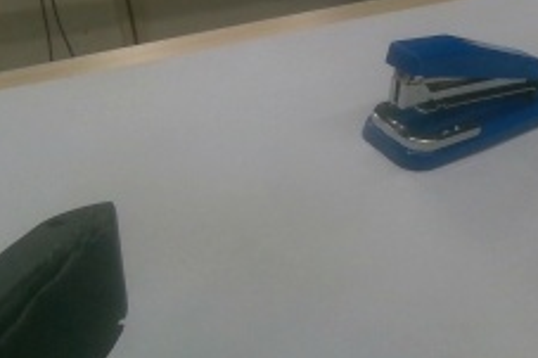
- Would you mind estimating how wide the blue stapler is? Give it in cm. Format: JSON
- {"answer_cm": 6.9}
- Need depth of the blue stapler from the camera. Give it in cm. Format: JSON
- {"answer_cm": 30.4}
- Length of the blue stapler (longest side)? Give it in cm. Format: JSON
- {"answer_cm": 11.0}
